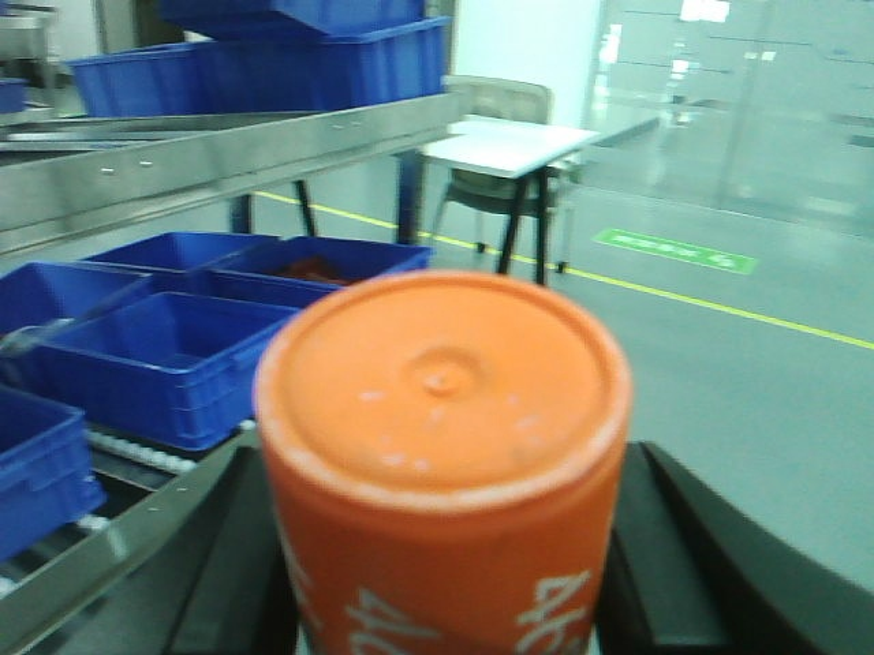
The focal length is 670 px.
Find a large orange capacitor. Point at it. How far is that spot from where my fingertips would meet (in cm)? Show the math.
Where the fingertips would meet: at (440, 470), depth ≈ 12.0 cm
Large orange capacitor: at (444, 464), depth ≈ 7.3 cm
Forward = object depth - fingertip depth = 7.3 - 12.0 = -4.7 cm
Right of the fingertips ≈ 0.0 cm
Down from the fingertips ≈ -1.2 cm
Distance = √(forward² + right² + down²) = √((-4.7)² + 0.0² + (-1.2)²) = 4.9 cm
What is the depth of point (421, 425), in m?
0.077
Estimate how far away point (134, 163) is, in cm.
86.8
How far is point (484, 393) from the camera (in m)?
0.082
